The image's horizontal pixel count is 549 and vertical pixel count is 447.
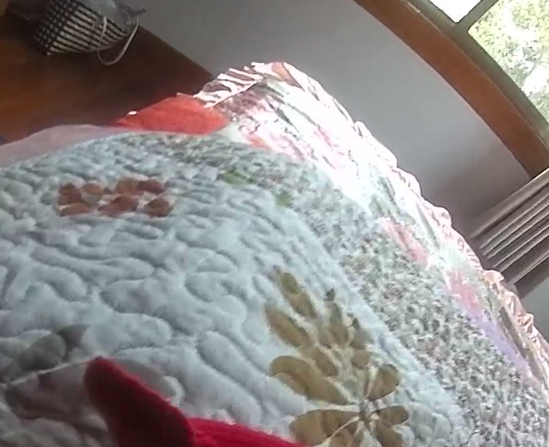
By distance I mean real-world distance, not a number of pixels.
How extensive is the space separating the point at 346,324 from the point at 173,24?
170.7 centimetres

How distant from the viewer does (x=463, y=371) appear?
0.377 meters

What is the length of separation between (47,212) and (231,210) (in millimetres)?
108

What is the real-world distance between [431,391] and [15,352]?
0.925 feet

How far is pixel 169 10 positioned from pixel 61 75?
1.610ft

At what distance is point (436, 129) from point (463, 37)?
384 mm

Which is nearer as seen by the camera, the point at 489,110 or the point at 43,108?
the point at 43,108

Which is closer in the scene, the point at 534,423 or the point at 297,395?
the point at 297,395

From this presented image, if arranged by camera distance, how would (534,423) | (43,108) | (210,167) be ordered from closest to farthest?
(210,167)
(534,423)
(43,108)

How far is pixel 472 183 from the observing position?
1.703m

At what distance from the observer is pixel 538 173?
161.1 centimetres

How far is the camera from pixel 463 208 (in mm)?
1751

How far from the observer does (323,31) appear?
162.2 centimetres

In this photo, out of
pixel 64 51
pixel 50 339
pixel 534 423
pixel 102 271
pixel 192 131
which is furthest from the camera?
pixel 64 51

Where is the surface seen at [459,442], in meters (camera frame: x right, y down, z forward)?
(0.142, 0.151, 0.301)

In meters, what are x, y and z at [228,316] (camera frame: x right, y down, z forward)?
(-0.021, 0.042, 0.210)

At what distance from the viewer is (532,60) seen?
1.539 metres

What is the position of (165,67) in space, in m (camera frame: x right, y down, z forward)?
(-0.411, -0.646, 1.804)

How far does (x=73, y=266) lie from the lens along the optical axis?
0.198m

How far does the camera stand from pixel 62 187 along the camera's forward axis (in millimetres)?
265

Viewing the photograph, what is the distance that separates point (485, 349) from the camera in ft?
1.411

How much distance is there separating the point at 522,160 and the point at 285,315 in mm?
1701

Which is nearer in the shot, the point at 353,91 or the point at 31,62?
the point at 31,62
